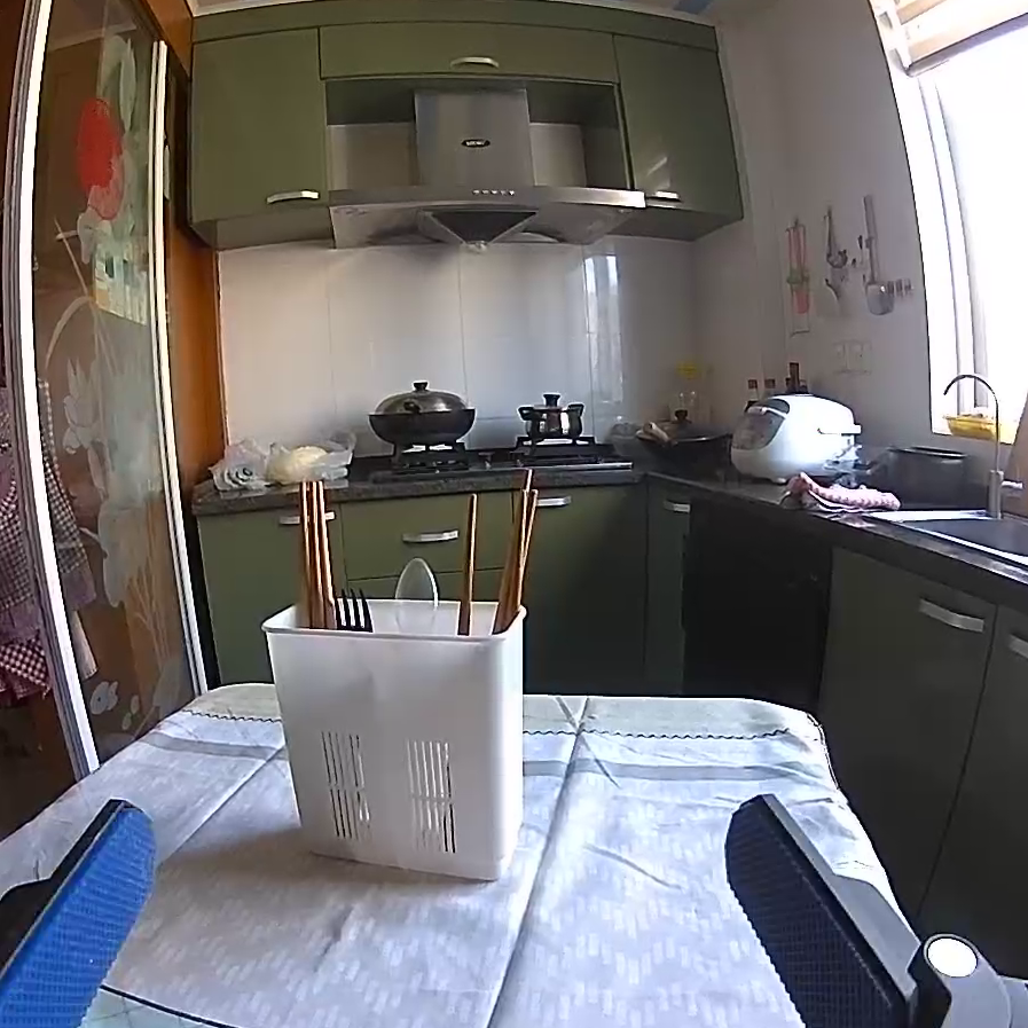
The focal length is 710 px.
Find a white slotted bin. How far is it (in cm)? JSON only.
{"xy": [402, 720], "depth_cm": 38.2}
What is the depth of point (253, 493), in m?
1.881
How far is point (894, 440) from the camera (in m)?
1.503
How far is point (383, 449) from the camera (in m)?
2.330
